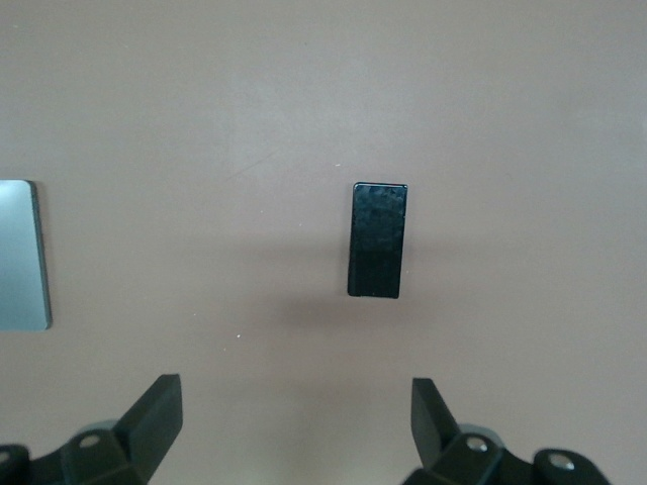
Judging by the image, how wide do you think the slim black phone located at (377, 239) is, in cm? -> ~7.3 centimetres.
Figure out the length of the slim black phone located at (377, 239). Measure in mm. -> ~154 millimetres.
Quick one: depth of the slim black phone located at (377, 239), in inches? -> ~21.0 inches.
